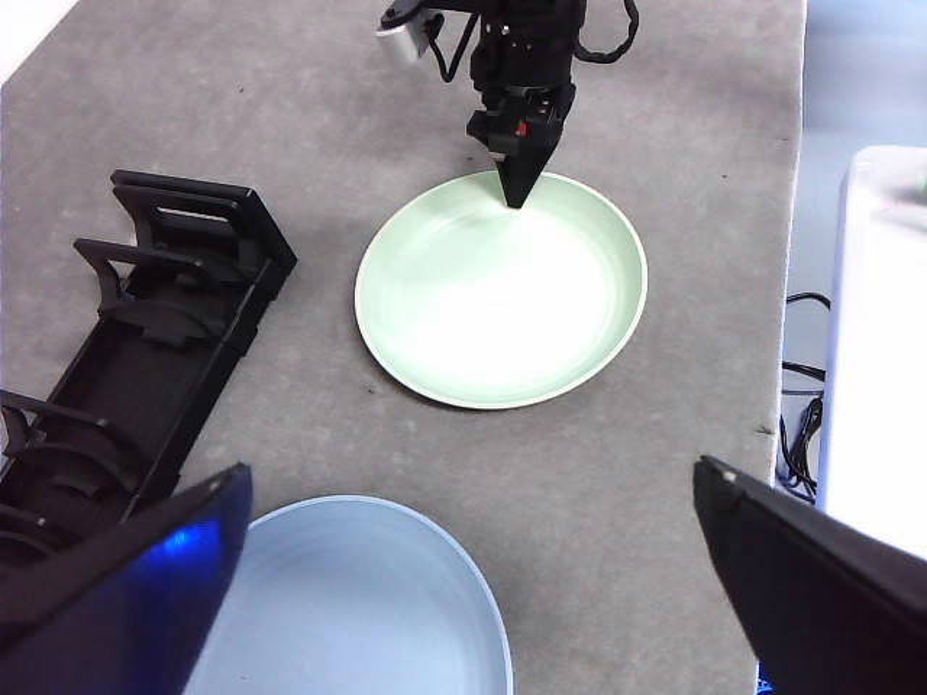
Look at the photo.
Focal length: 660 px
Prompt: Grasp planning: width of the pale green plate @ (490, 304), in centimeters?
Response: Approximately 19.8 centimeters.

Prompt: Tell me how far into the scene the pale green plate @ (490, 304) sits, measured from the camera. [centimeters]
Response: Approximately 46.4 centimeters.

